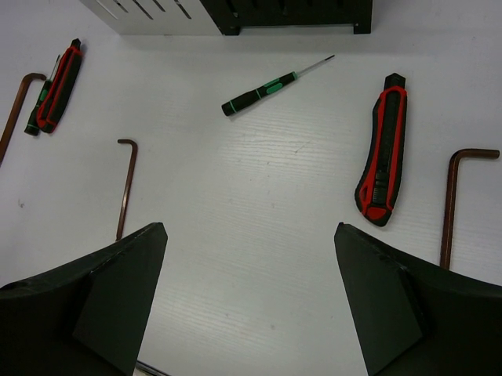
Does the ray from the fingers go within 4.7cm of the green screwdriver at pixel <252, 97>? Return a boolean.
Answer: false
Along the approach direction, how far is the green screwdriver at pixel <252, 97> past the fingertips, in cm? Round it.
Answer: about 25cm
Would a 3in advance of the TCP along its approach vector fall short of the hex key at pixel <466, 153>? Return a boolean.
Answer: true
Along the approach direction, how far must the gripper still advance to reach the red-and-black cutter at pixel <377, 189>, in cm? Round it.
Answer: about 11cm
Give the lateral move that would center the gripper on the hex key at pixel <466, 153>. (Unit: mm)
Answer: 208mm right
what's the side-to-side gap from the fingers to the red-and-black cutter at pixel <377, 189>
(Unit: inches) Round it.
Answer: 5in right
